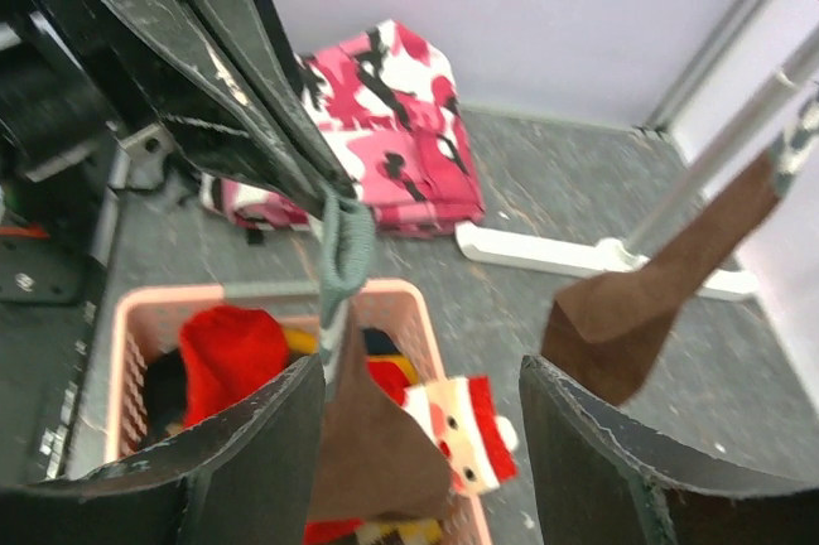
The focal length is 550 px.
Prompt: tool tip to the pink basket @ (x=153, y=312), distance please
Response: Approx. 11 inches

